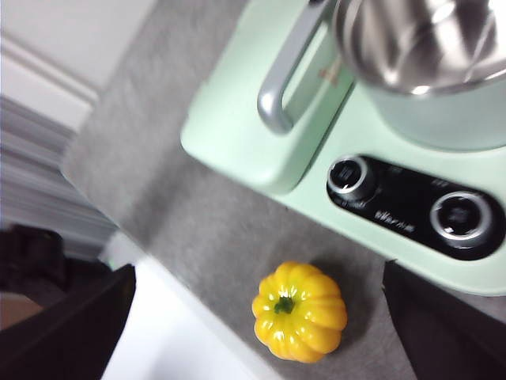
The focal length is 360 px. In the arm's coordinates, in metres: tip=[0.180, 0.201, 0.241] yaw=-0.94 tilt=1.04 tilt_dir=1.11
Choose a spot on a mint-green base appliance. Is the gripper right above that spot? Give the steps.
Mint-green base appliance: pixel (334, 120)
Spot straight below the gripper: (432, 337)
Offset right in the picture ~ -0.029 m
Offset up in the picture ~ 0.184 m
Picture right, in the arm's axes = (cos(yaw), sin(yaw)) = (cos(-0.94), sin(-0.94)) = (0.590, -0.808)
Picture up, in the arm's axes = (-sin(yaw), cos(yaw)) = (0.808, 0.590)
Move = offset right * picture right + offset up * picture up = -0.029 * (0.590, -0.808) + 0.184 * (0.808, 0.590) = (0.132, 0.132) m
New position = tip + move = (0.180, 0.201) + (0.132, 0.132) = (0.312, 0.333) m
Distance to move = sqrt(0.132**2 + 0.132**2) = 0.187 m
Lined up (within 0.02 m)? 0.187 >= 0.02, so no
